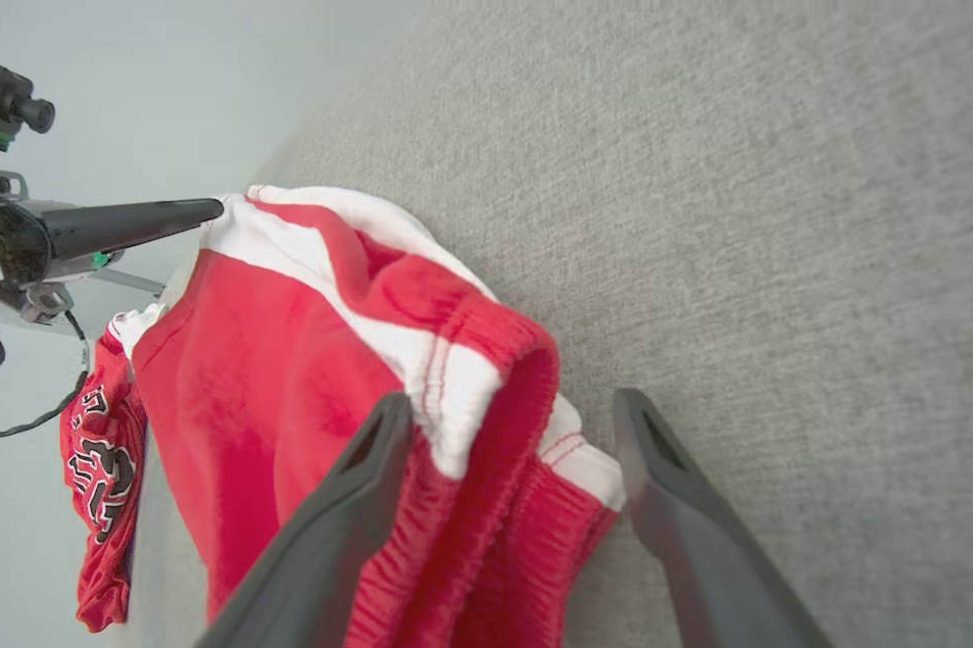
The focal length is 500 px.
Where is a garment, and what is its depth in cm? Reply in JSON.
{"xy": [100, 435], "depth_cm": 41.8}
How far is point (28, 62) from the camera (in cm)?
61.2
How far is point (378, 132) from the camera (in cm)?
24.0
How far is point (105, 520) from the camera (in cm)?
41.1
